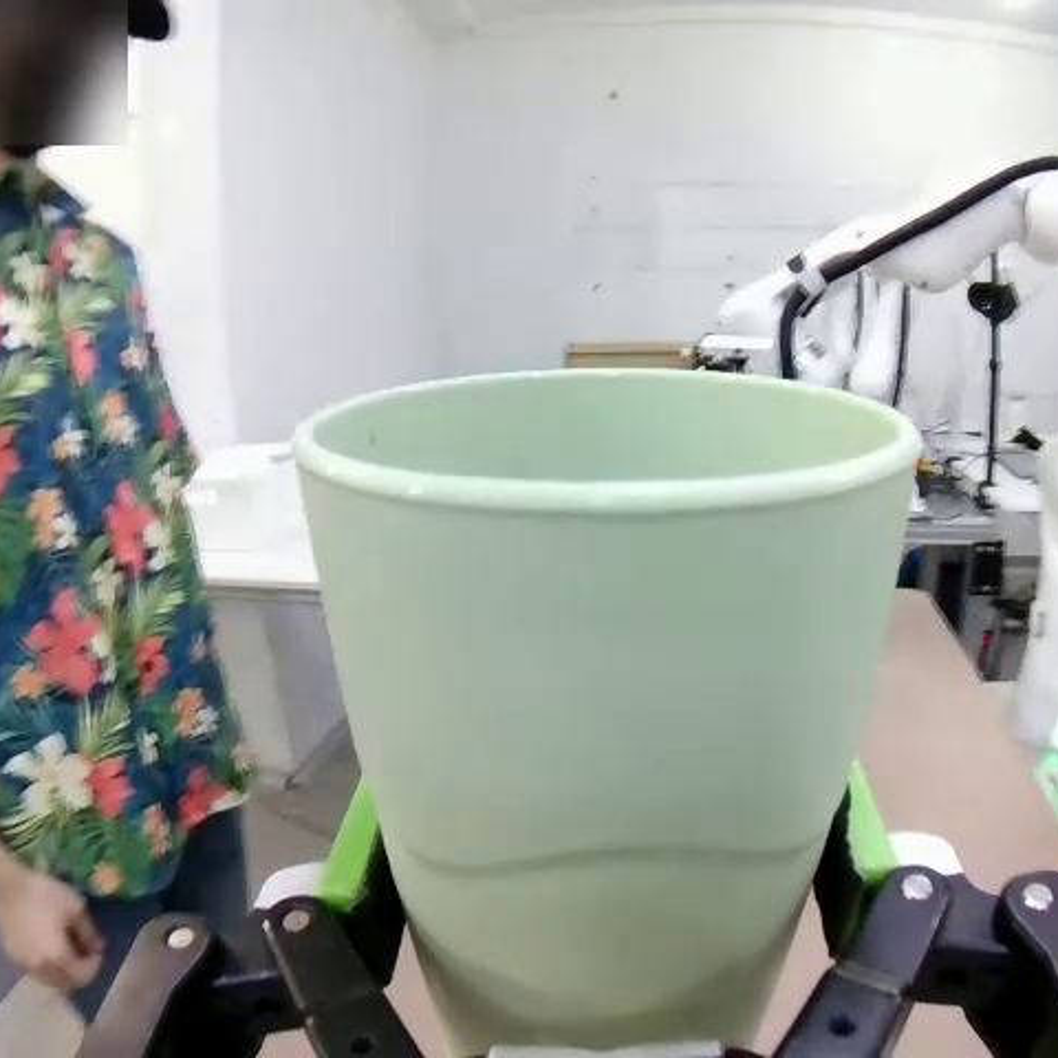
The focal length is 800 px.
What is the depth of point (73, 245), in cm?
60.9
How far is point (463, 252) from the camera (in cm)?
357.9
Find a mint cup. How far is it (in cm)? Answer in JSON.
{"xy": [609, 583], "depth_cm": 6.7}
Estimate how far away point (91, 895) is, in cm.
60.7
